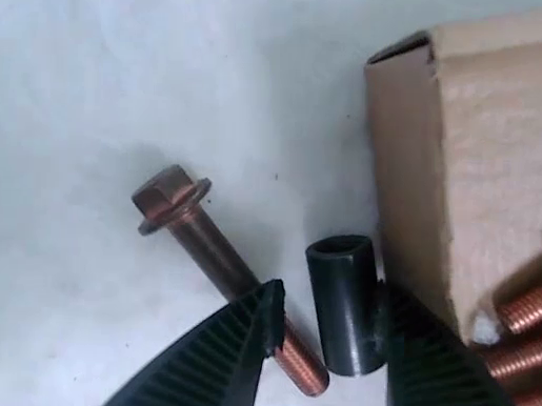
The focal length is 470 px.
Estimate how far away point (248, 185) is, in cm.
13.7
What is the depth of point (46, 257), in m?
0.13
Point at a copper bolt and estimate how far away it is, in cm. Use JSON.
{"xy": [220, 256], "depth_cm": 13.5}
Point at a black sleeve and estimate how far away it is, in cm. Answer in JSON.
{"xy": [345, 305], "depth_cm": 13.8}
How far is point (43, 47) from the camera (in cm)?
12.0
